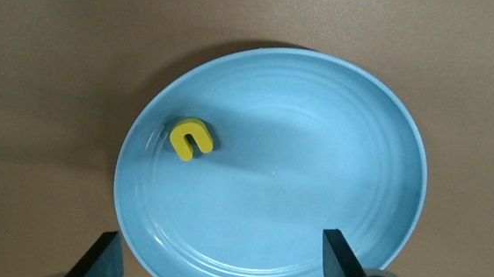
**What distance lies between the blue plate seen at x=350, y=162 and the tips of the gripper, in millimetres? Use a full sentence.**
From the end effector fingertips to the blue plate seen at x=350, y=162 it is 108 mm.

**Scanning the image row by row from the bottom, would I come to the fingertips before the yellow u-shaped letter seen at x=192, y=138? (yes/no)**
Yes.

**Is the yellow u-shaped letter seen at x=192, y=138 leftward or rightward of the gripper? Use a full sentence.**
To center on the yellow u-shaped letter seen at x=192, y=138, the arm must translate left.

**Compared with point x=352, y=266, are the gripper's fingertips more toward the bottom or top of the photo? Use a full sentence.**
The gripper's fingertips are nearer the top of the photo than point x=352, y=266.

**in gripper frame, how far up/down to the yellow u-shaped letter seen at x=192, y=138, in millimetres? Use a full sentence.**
For the arm to point straight at the yellow u-shaped letter seen at x=192, y=138, its up/down shift in the gripper frame is 36 mm up.

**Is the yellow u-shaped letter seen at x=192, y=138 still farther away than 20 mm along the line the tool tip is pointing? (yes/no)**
yes

